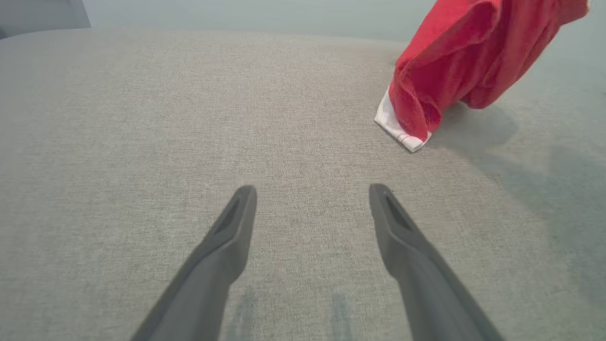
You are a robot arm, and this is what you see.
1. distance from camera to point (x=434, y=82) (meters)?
0.224 meters from the camera.
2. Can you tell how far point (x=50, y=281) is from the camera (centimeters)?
Its depth is about 14.7 centimeters.
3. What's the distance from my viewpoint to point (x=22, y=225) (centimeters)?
Close to 16.3 centimeters.
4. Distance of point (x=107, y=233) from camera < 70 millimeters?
No.
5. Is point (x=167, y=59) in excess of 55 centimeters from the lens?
No.
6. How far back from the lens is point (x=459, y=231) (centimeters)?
Point (x=459, y=231) sits about 18.6 centimeters away.
